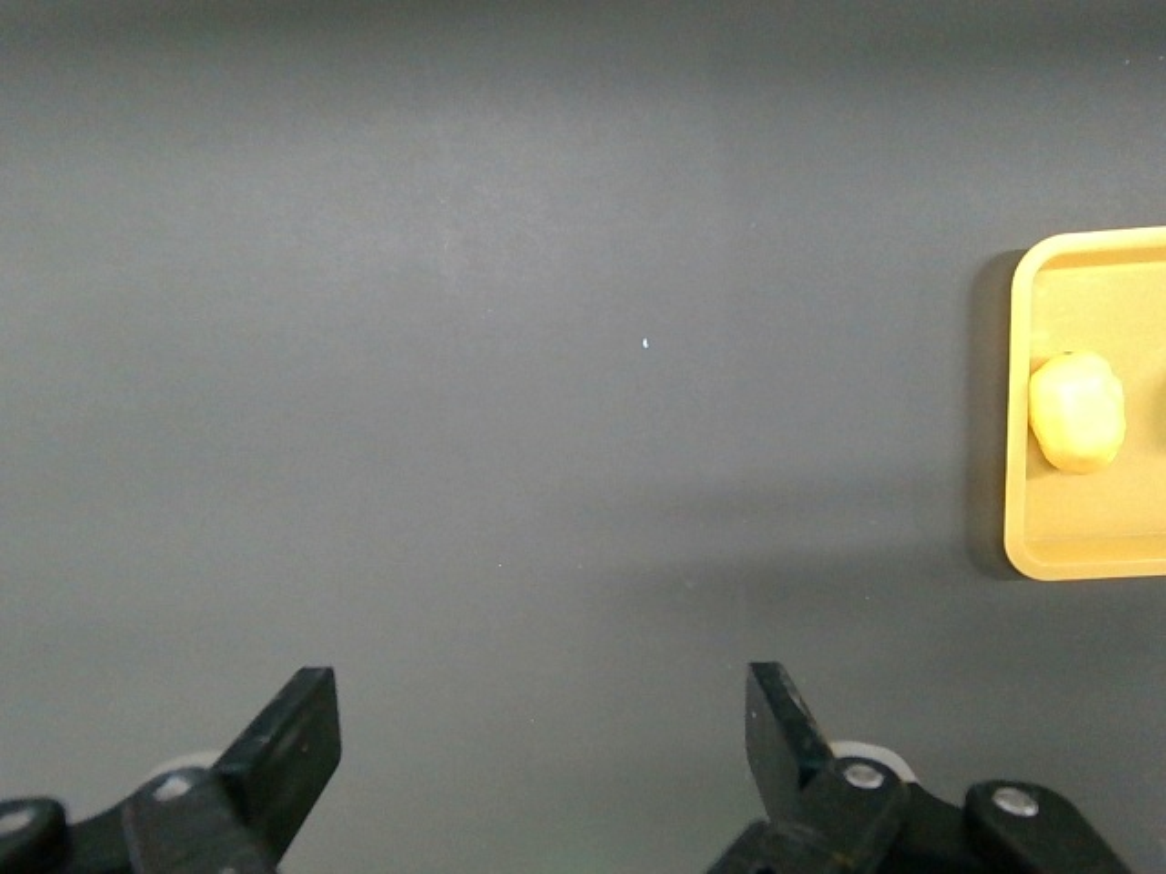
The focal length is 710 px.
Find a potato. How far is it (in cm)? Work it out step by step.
Location: (1079, 408)
Edges: (1076, 354), (1076, 472)
Size in pixels = 472 - 354 = 118 px
True size ≈ 8.7 cm
Distance = focal length × true size / size in pixels = 710 × 8.7 / 118 = 52.3 cm
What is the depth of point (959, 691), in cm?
59.6
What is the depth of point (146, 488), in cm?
59.7
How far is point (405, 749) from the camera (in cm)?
62.9
